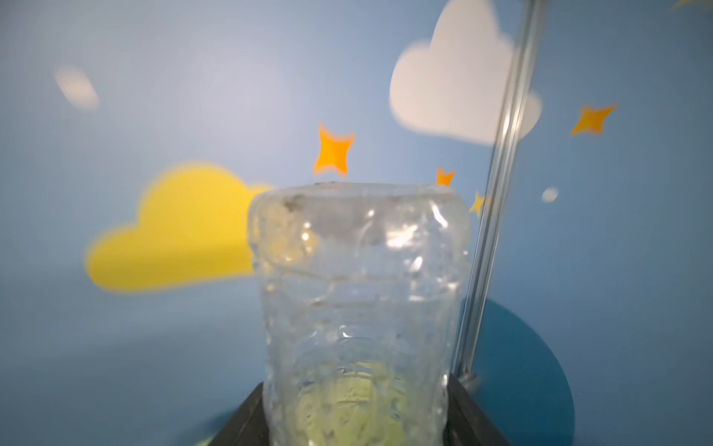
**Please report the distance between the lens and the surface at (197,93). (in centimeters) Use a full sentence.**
The surface at (197,93) lies at roughly 25.2 cm from the camera.

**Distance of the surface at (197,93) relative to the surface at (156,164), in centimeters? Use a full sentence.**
A straight line from the surface at (156,164) to the surface at (197,93) would be 7.8 cm long.

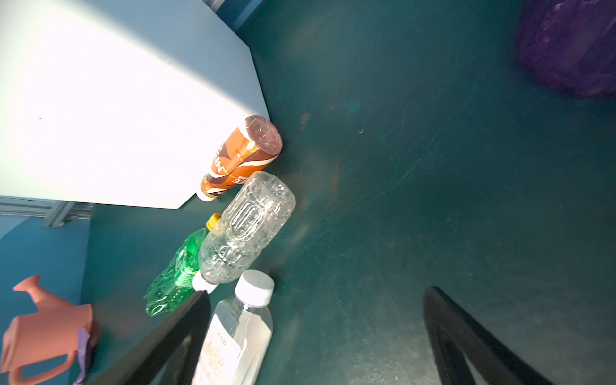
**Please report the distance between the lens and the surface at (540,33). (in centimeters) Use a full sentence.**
The surface at (540,33) lies at roughly 13.3 cm from the camera.

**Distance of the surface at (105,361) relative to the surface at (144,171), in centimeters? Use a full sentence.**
A straight line from the surface at (144,171) to the surface at (105,361) would be 44.4 cm long.

